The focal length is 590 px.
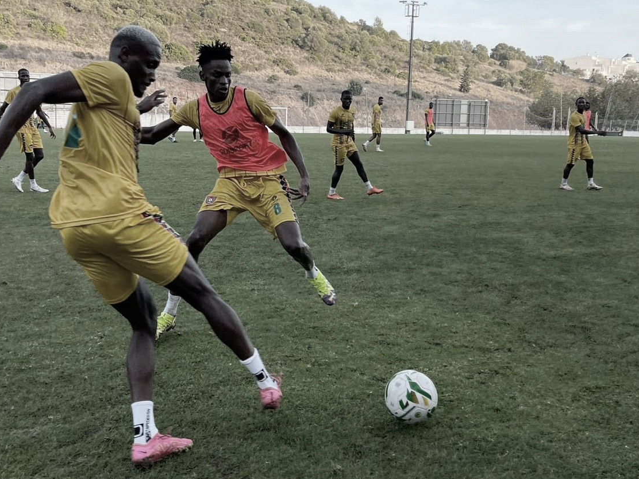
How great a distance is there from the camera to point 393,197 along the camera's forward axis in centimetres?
1215

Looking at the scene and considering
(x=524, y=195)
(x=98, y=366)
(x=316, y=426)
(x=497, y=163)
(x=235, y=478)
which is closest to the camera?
(x=235, y=478)

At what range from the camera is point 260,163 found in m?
5.20

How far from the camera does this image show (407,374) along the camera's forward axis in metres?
3.43

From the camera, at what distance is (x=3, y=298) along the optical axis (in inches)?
212

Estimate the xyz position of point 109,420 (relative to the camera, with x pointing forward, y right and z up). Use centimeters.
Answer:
(332, -118, -102)

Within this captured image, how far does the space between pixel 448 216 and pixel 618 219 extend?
280 cm

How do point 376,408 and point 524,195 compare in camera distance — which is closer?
point 376,408

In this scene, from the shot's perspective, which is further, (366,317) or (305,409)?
(366,317)

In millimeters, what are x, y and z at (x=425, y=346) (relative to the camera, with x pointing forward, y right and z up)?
(4409, 789, -794)

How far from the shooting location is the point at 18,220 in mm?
9069

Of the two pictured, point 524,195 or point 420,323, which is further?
point 524,195

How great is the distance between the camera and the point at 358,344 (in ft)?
14.6

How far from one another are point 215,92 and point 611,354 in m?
3.66

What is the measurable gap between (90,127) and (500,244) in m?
6.21

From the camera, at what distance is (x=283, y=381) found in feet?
12.6

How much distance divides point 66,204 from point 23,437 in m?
1.30

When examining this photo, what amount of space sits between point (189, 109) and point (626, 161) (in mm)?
21015

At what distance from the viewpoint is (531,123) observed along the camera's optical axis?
258 ft

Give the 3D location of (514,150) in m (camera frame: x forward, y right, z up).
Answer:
(29.23, 9.61, 4.41)

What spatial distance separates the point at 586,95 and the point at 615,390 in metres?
85.3

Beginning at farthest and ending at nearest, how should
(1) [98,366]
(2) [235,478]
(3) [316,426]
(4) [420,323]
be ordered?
(4) [420,323] > (1) [98,366] > (3) [316,426] > (2) [235,478]

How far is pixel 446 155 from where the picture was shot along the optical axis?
23984mm
